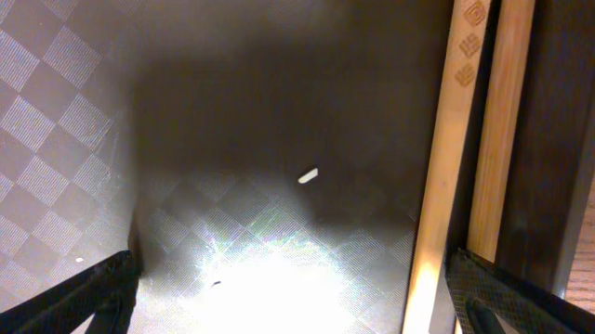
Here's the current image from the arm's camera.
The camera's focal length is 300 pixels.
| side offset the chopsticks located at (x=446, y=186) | Right 1.8 inches |
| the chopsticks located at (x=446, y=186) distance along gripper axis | 0.3 inches |
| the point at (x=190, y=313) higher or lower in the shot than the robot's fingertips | Lower |
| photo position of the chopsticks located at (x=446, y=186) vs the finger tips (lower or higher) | Higher |
